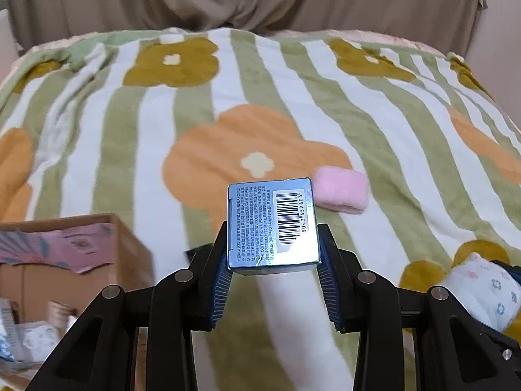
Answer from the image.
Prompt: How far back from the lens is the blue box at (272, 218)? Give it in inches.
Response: 3.9 inches.

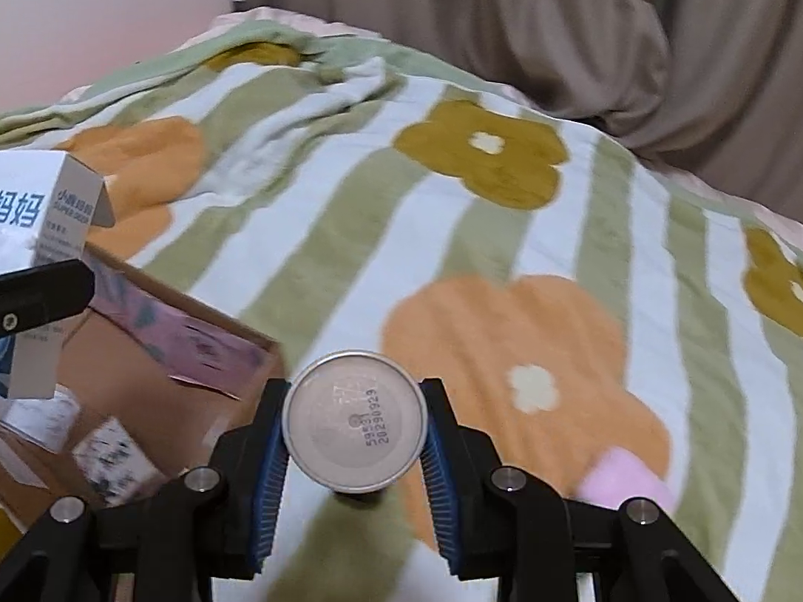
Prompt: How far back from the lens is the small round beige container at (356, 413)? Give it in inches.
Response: 4.1 inches.

